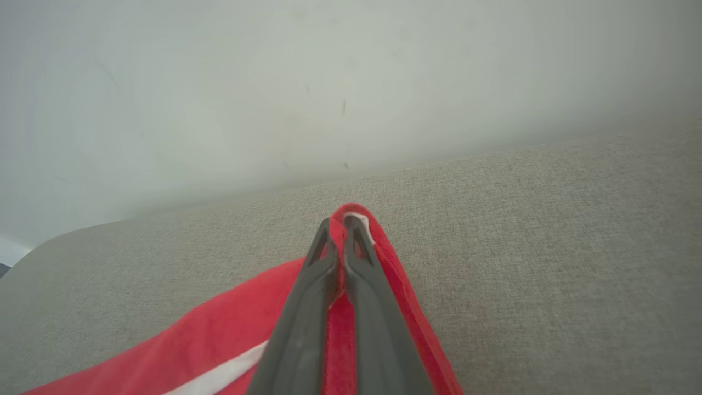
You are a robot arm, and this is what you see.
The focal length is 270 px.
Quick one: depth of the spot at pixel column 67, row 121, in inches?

approximately 15.4 in

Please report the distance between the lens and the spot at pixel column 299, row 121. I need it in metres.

approximately 0.350 m

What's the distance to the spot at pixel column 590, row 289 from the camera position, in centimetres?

approximately 12.5 cm

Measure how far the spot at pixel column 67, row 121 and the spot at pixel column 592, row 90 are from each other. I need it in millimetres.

approximately 704 mm

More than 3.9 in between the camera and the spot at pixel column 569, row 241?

yes

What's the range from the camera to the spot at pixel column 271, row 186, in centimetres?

approximately 44.6 cm

